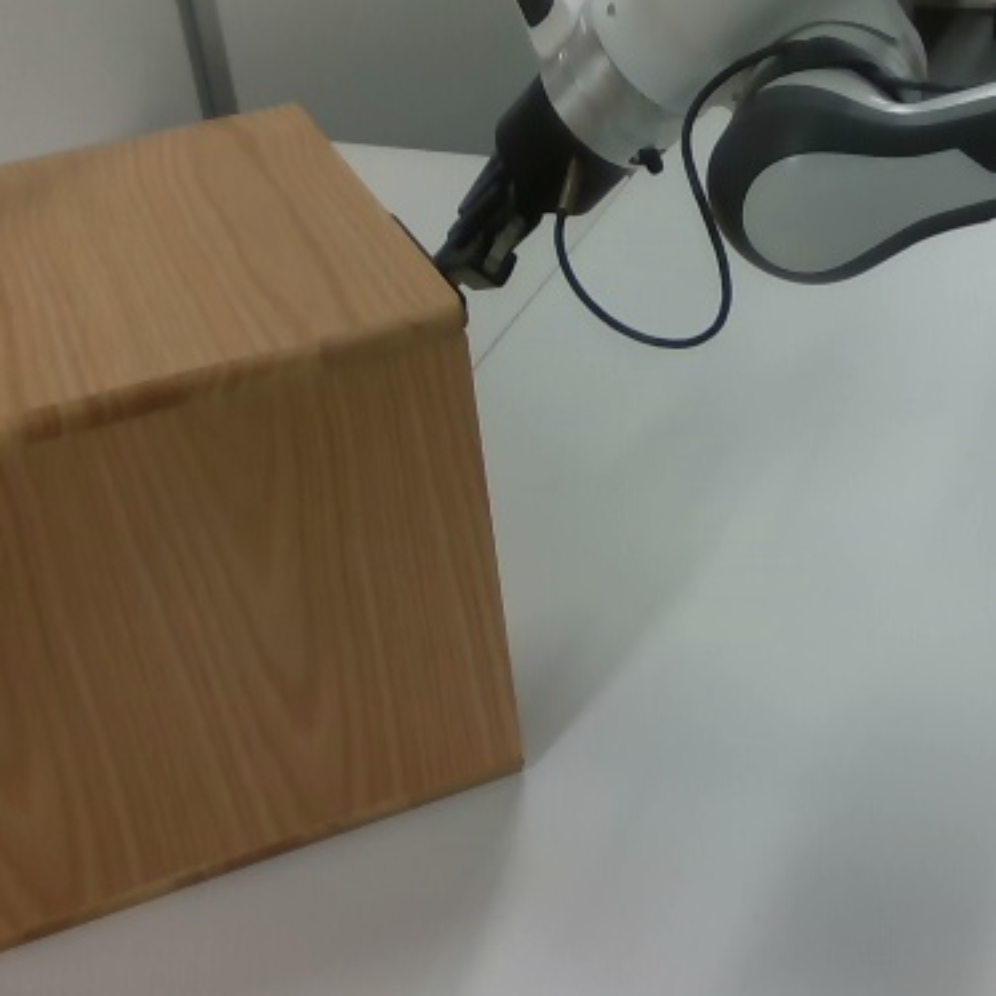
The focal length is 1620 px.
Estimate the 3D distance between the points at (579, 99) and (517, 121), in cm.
5.6
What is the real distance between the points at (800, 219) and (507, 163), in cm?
21.2
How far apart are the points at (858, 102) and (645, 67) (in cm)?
12.5
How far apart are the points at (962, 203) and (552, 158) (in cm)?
24.3
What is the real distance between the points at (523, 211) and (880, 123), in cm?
24.4
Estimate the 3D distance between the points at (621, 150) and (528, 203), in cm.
7.1
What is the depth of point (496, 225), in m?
0.944
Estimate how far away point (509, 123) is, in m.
0.922
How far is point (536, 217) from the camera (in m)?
0.939
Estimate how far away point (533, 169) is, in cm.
91.6
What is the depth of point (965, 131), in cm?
75.7
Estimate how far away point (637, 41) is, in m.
0.843
